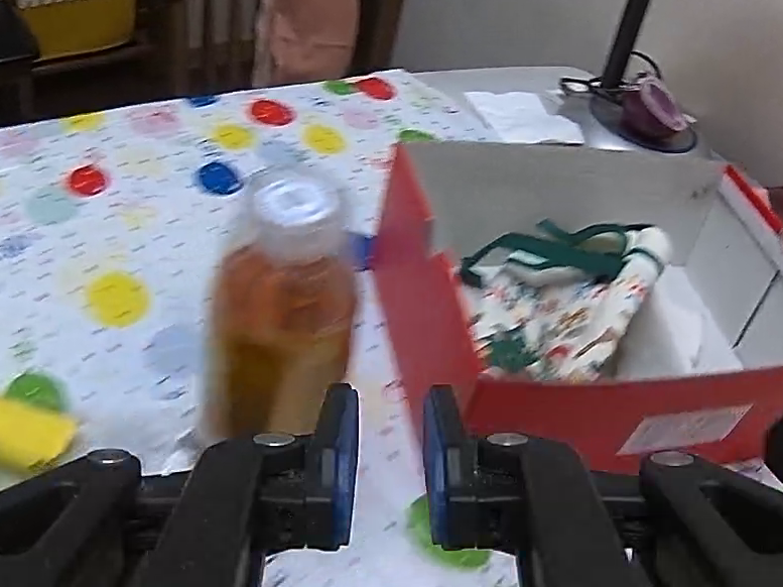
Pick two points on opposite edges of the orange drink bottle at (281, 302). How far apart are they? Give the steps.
True span ≈ 6.0 cm
Endpoints: (209, 299), (356, 307)
Apparent span = √((356 − 209)² + (307 − 299)²) = 147 px
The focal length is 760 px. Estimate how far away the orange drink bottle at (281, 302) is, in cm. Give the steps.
Distance = focal length × true span / apparent span = 760 × 6.0 / 147 = 31.0 cm
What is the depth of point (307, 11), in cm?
118.9
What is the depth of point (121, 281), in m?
0.49
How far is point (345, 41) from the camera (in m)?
1.24
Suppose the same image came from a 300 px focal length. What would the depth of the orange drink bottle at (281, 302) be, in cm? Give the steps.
Distance = focal length × true span / apparent span = 300 × 6.0 / 147 = 12.2 cm
